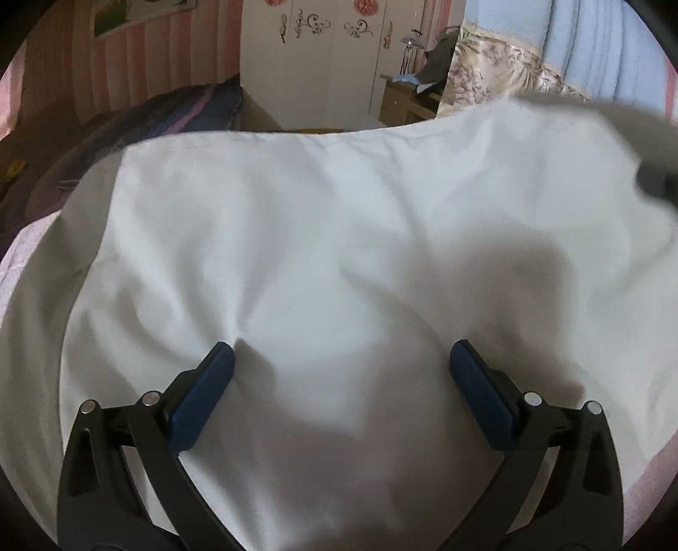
**Camera-to-point at [148, 101] range (centimetres)?**
155.7 cm

**If you measured straight from the point at [148, 101] to the point at [324, 280] with a ruler, what would you get (centimetres)?**
278.6 cm

**Does the point at [454, 452] sit beyond the 5 cm mark from the camera? (Y/N)**
Y

**Quick one: depth of the point at [222, 62] (centimetres)?**
180.9 cm

